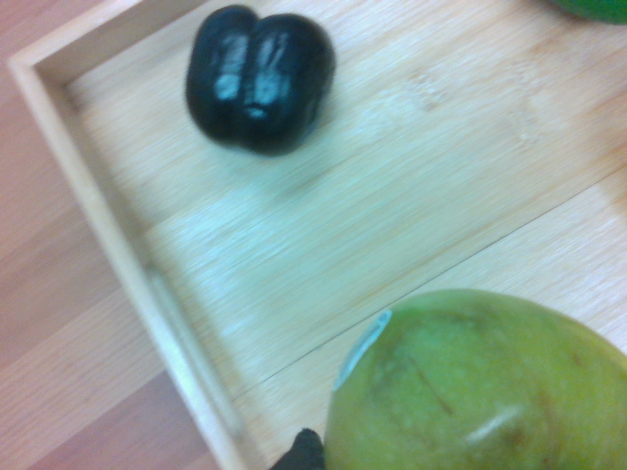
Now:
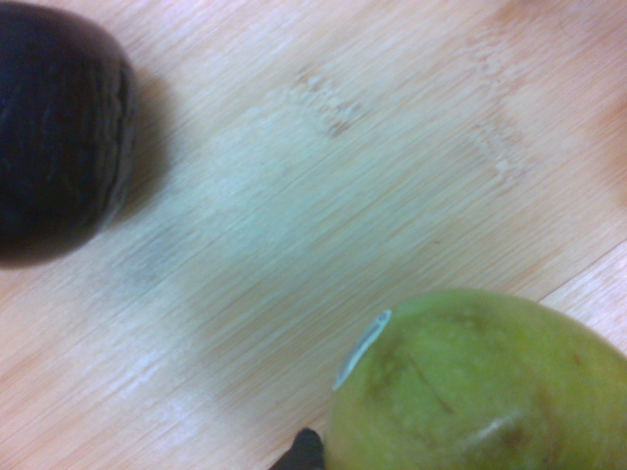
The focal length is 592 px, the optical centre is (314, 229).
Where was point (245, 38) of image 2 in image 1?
[385, 50]
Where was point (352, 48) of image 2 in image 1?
[445, 61]
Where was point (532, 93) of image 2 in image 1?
[546, 95]
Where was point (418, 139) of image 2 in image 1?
[478, 115]
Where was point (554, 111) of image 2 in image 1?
[558, 107]
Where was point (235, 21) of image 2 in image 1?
[381, 40]
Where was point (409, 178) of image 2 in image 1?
[471, 137]
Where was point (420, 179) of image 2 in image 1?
[477, 139]
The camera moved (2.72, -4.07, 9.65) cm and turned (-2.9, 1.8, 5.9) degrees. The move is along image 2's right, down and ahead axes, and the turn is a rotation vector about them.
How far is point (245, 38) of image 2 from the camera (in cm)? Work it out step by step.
Same point in image 1: (385, 50)
Lens distortion: small
Without the rotation = (385, 50) rotated by (2.9, -1.8, -5.9) degrees = (347, 12)
Shift in x = 347 − 245 = 102 px
Pixels from centre = 347 − 314 = 33 px
Depth = (focal length × move right − pixels from centre × move ahead) ÷ shift = (592 × 2.72 − 33 × 9.65) ÷ 102 = (1610.24 − 318.45) ÷ 102 = 1291.79 ÷ 102 = 12.7 cm
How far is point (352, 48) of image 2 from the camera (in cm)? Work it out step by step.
Same point in image 1: (445, 61)
Lens distortion: small
Without the rotation = (445, 61) rotated by (2.9, -1.8, -5.9) degrees = (408, 17)
Shift in x = 408 − 352 = 56 px
Pixels from centre = 408 − 314 = 94 px
Depth = (focal length × move right − pixels from centre × move ahead) ÷ shift = (592 × 2.72 − 94 × 9.65) ÷ 56 = (1610.24 − 907.1) ÷ 56 = 703.14 ÷ 56 = 12.6 cm
